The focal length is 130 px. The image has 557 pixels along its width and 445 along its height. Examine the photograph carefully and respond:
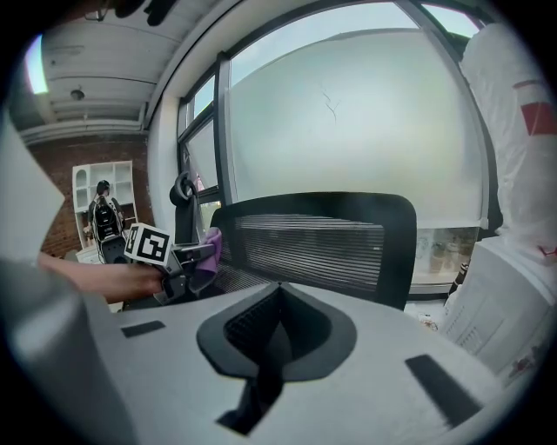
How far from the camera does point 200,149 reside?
4.063ft

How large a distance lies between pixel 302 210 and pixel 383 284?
6.41 inches

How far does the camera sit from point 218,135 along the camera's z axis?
2.851ft

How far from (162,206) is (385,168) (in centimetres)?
203.1

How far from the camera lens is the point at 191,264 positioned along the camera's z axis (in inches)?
10.46

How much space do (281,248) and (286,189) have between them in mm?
604

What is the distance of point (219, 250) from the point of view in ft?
1.133

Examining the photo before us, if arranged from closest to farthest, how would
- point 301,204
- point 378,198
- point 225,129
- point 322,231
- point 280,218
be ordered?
point 378,198 → point 322,231 → point 301,204 → point 280,218 → point 225,129

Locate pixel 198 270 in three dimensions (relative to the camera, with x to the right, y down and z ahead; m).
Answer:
(-0.196, 0.124, 0.275)

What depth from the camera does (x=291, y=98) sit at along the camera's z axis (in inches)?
24.95

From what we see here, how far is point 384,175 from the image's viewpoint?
51.1 cm

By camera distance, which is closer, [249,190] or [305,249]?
[305,249]

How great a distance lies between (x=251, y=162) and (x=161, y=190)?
1.224 m

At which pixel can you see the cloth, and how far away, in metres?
(209, 264), 0.294 metres

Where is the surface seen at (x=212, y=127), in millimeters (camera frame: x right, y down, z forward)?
(-669, -915, 1060)

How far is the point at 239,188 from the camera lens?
1.013 meters

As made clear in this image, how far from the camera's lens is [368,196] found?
0.510ft

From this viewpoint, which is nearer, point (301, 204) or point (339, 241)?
point (339, 241)
